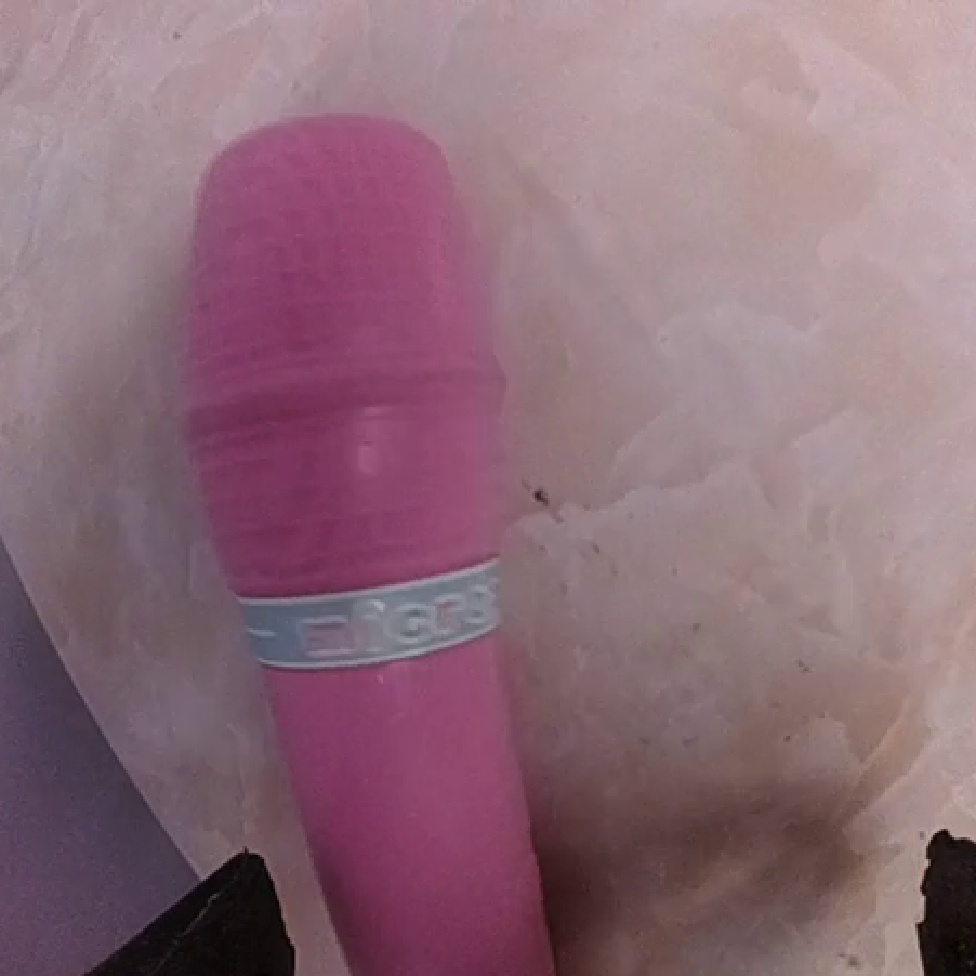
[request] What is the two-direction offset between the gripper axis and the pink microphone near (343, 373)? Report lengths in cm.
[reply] You'd move 3.0cm to the left and 6.5cm up.
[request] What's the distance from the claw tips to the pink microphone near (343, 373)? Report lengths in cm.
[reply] My estimate: 7.5cm.
